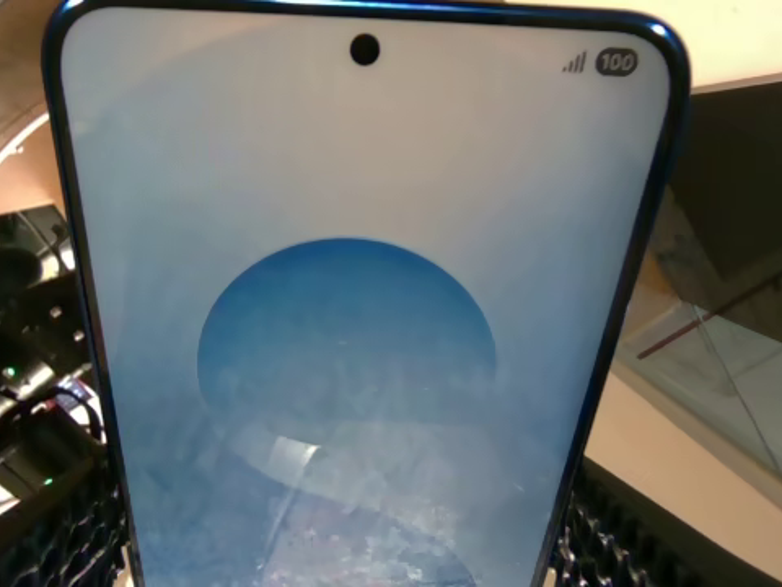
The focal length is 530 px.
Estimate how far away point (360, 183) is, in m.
0.069
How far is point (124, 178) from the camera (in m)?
0.070
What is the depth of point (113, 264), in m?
0.074
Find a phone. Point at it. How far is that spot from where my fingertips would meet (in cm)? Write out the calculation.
Where the fingertips would meet: at (338, 481), depth ≈ 9.5 cm
Phone: at (365, 172), depth ≈ 6.8 cm
Ahead = object depth - fingertip depth = 6.8 - 9.5 = -2.7 cm
Right of the fingertips ≈ 0.4 cm
Down from the fingertips ≈ -4.9 cm
Straight-line distance = √(ahead² + right² + down²) = √((-2.7)² + 0.4² + (-4.9)²) = 5.6 cm
